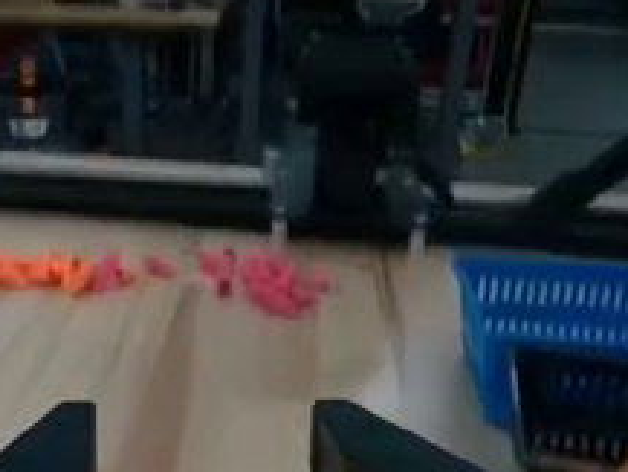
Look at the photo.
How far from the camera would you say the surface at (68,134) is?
8.6 ft
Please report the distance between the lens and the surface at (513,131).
13.7 ft
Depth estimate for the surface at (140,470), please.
1.4 ft
